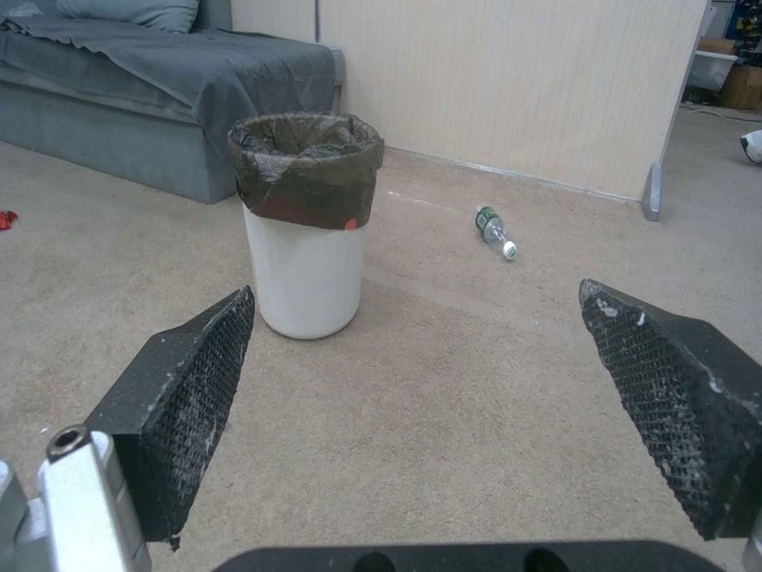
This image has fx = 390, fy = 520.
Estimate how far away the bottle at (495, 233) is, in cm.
98.8
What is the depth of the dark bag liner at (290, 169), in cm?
59.1
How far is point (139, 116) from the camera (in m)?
1.078
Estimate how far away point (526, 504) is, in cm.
49.0
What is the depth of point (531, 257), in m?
0.996
